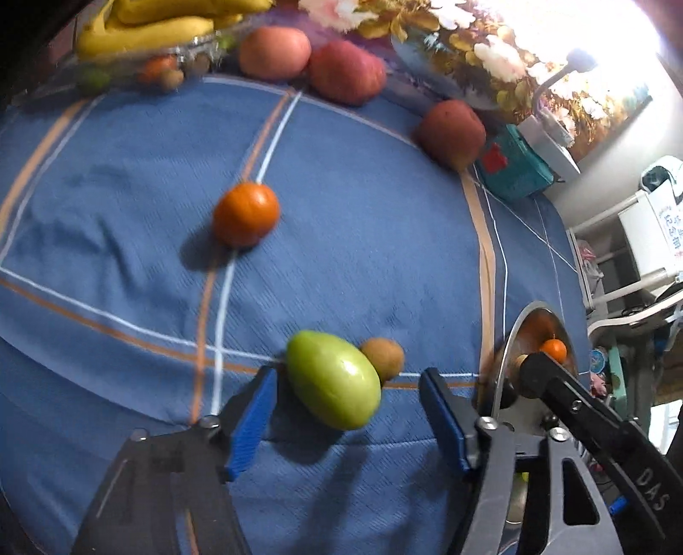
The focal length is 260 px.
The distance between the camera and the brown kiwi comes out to 13.6 cm.
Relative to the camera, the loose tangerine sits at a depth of 11.6 cm.
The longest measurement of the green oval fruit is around 5.4 cm.
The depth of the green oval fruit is 10.8 cm.
